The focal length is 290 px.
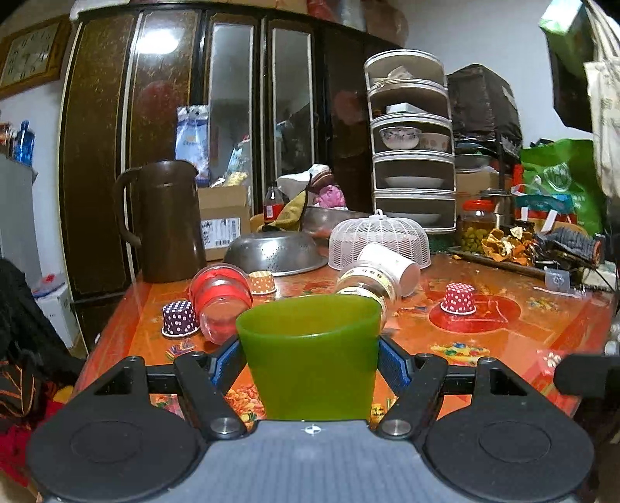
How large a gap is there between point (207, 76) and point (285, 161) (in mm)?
568

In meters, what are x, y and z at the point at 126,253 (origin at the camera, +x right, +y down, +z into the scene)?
(-0.757, -0.080, 1.021)

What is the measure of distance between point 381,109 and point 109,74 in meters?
1.123

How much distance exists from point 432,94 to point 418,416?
2.572 feet

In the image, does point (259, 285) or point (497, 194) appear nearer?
point (259, 285)

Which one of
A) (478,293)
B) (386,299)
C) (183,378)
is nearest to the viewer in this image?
(183,378)

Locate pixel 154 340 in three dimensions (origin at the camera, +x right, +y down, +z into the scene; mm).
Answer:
(-181, 79, 295)

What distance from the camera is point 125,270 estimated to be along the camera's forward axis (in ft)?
3.383

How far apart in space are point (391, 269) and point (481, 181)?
0.815 meters

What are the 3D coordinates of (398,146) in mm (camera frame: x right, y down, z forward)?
(222, -317, 649)

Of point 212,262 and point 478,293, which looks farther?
point 212,262

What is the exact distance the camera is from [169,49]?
87.8 centimetres

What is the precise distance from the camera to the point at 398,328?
0.308 m

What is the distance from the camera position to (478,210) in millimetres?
587

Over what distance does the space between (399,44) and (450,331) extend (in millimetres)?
1969

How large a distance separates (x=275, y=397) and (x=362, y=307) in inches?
2.60

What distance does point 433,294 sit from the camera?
1.345 feet

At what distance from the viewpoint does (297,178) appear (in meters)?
0.835

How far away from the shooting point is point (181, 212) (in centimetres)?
54.7

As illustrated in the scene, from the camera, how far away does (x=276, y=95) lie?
3.863 ft

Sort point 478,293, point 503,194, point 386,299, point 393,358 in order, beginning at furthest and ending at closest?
1. point 503,194
2. point 478,293
3. point 386,299
4. point 393,358

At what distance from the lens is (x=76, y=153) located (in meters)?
0.807

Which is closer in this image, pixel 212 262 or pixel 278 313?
pixel 278 313
